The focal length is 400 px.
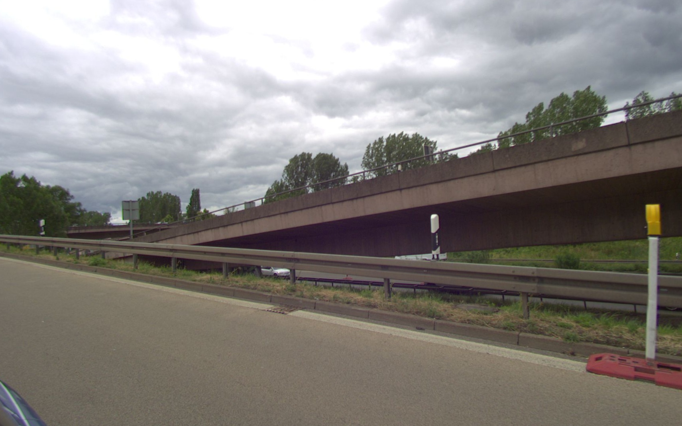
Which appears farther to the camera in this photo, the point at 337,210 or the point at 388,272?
the point at 388,272

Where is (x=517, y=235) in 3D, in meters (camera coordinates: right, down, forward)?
(6.33, 0.80, 14.52)

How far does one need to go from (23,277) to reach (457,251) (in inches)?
566

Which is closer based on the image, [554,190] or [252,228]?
[554,190]

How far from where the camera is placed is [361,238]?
19111 millimetres

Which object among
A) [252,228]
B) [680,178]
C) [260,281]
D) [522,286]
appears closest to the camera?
[680,178]

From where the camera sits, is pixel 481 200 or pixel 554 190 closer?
pixel 554 190

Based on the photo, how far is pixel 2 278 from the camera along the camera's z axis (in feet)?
34.3

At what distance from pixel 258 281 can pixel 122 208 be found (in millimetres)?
13317

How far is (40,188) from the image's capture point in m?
34.8

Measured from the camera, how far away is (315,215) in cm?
1544

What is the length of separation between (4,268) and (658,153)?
60.3 ft

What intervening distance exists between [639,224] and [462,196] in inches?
223

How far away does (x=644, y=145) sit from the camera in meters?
9.02

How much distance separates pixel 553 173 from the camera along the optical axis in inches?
398

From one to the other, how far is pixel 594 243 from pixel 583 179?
176 inches

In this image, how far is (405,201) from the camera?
41.9 ft

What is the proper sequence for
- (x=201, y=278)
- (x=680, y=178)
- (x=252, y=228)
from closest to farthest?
1. (x=680, y=178)
2. (x=252, y=228)
3. (x=201, y=278)

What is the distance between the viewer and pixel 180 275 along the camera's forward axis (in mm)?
32402

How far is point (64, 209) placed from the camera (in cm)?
4270

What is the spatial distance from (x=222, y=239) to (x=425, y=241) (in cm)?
1009

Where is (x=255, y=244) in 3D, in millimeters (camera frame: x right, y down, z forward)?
(-5099, 1810, 23680)

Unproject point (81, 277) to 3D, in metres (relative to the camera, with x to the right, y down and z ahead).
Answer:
(-7.04, 1.70, 10.63)
